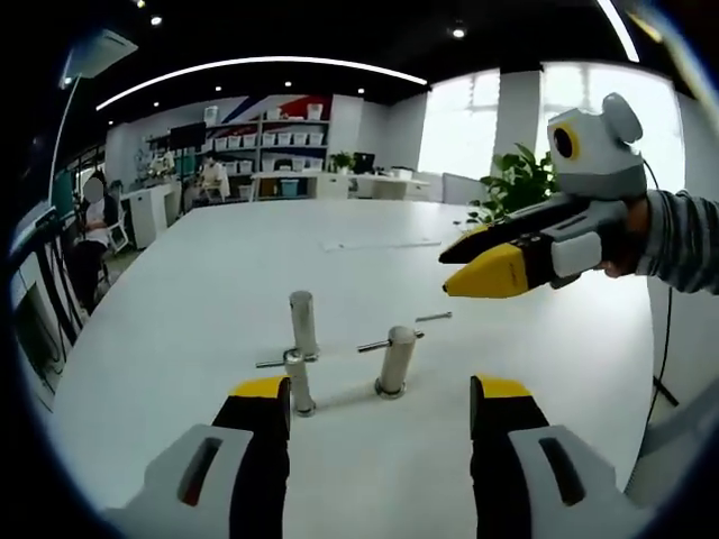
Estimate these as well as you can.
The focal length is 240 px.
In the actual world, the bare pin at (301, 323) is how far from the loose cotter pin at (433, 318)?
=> approximately 16.7 centimetres
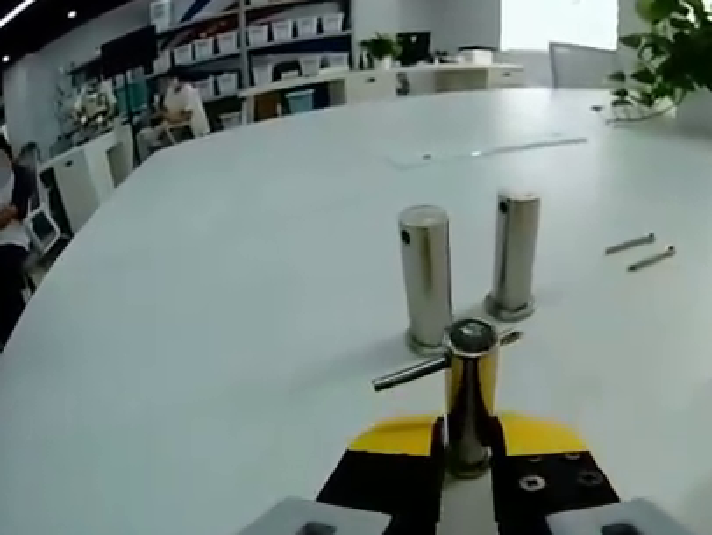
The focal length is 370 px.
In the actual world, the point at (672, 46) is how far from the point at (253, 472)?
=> approximately 89.1 centimetres
